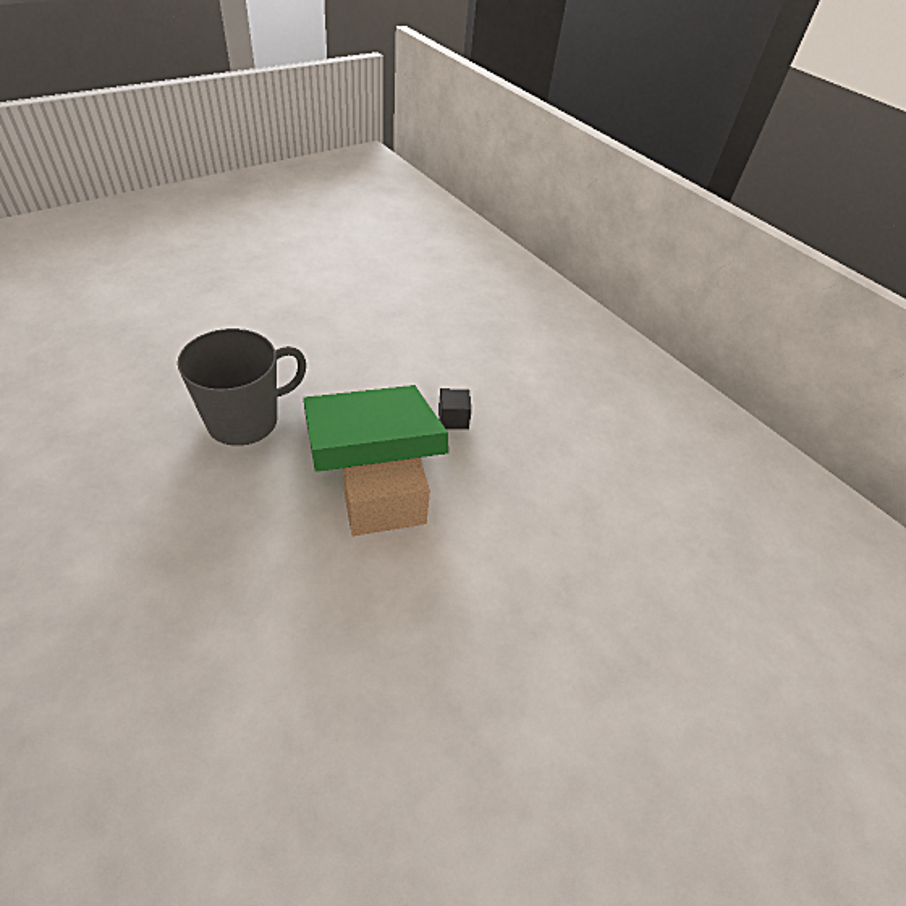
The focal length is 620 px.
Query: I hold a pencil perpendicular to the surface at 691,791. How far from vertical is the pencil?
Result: ~0 deg
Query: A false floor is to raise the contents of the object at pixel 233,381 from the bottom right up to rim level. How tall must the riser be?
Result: ~0.086 meters
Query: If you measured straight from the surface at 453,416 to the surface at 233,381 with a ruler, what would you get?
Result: ~0.262 meters
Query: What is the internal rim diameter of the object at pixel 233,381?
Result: ~0.095 meters
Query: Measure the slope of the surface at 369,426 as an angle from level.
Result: ~25 deg
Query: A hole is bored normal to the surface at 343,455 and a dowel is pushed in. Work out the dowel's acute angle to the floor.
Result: ~26 deg
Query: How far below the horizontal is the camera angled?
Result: ~49 deg
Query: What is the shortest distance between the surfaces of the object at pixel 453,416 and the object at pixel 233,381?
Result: ~0.159 meters
